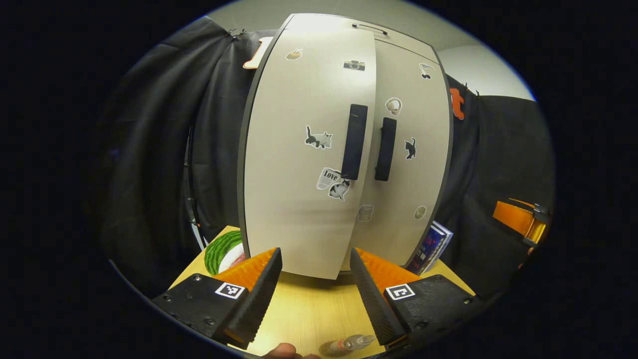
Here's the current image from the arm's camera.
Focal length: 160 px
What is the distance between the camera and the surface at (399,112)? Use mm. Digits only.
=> 270
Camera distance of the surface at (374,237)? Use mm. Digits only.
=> 343
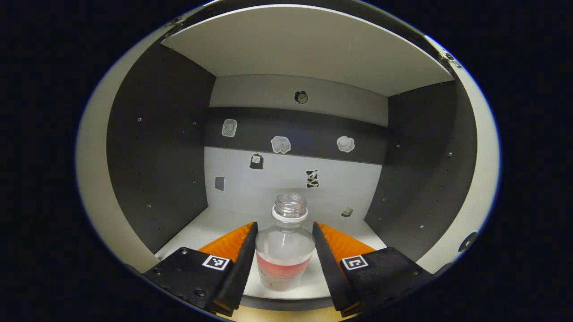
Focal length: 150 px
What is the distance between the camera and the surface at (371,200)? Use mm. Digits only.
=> 336
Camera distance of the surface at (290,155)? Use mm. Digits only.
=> 328
